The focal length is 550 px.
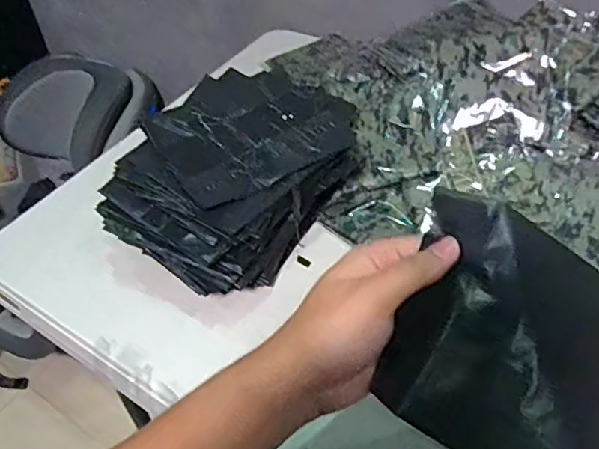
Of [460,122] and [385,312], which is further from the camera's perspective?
[460,122]

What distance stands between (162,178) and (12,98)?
0.949 meters

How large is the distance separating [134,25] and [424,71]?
73.4 cm

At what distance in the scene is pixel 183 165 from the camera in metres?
0.502

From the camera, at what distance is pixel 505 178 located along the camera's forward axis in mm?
558

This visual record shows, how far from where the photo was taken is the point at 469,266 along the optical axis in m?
0.322

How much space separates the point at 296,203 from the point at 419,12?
45.4cm

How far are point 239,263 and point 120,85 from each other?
79.3cm

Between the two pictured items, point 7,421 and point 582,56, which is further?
point 7,421

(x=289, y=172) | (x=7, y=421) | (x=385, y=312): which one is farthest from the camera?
(x=7, y=421)

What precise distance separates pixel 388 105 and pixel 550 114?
166 millimetres

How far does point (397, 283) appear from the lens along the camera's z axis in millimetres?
314

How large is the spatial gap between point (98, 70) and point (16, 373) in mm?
767

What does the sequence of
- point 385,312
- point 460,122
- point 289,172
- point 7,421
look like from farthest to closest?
point 7,421
point 460,122
point 289,172
point 385,312

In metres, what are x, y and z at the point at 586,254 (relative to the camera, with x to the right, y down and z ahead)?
(0.253, 0.026, 0.504)

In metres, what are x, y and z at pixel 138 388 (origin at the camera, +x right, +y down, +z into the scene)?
(-0.139, 0.142, 0.470)

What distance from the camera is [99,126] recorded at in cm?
112.6

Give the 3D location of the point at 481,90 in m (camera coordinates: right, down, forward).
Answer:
(0.191, -0.142, 0.590)

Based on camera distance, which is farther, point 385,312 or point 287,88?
point 287,88

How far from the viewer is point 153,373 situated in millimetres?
470

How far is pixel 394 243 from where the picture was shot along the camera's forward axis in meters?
0.338

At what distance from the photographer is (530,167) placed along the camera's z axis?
0.560 m

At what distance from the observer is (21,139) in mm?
1290
